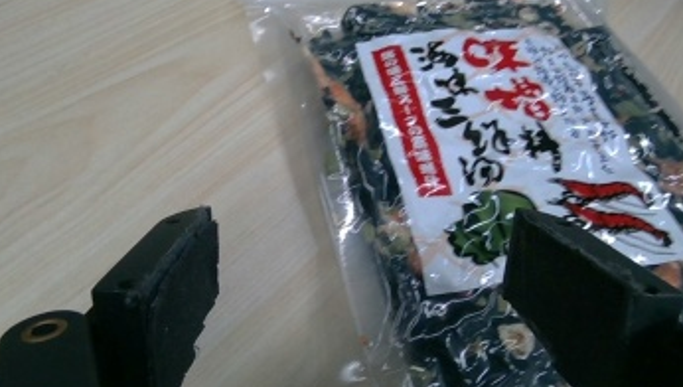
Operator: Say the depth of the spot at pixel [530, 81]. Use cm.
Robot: roughly 18.8 cm
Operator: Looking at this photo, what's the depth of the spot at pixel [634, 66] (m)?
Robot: roughly 0.209 m
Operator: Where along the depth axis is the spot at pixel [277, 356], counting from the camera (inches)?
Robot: roughly 5.3 in
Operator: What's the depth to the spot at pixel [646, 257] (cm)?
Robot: roughly 15.1 cm
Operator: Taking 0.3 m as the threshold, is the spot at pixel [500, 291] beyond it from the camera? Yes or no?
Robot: no
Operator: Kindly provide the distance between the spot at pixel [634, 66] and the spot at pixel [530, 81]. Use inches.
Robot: roughly 2.5 in
